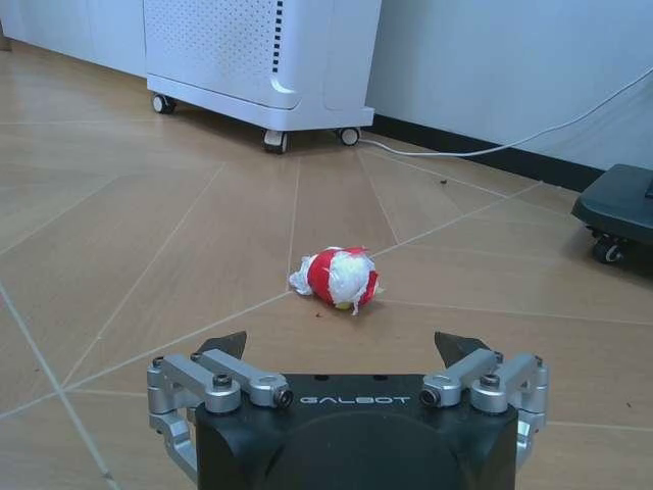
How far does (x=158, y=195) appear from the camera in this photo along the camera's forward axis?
57.8 cm

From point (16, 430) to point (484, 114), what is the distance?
43.27 inches

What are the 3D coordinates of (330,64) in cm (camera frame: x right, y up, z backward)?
(1.6, 38.7, -84.4)

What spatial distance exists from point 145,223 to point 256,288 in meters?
0.195

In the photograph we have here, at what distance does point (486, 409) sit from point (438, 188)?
722 millimetres

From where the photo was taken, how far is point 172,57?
0.999 meters

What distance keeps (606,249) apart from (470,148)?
583 millimetres

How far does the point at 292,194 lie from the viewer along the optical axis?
65.7cm

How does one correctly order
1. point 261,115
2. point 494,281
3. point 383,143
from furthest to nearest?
point 383,143 → point 261,115 → point 494,281

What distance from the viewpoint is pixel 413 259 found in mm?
498

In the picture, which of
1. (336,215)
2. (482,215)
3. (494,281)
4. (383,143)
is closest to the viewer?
(494,281)

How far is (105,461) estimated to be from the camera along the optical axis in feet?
0.722

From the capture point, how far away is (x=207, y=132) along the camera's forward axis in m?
0.989

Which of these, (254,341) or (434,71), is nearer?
(254,341)

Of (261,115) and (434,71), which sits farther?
(434,71)

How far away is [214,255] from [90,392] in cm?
20.5

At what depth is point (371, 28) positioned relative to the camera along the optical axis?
89.8 cm

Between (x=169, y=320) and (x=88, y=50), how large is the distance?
1.496 m

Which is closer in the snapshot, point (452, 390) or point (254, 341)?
point (452, 390)

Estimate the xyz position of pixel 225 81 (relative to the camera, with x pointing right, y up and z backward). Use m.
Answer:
(-0.211, 0.366, -0.877)

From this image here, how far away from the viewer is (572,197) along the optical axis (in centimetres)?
87.0

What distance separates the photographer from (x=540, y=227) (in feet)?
2.197

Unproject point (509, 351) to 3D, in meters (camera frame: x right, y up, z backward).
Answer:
(0.167, -0.093, -0.357)
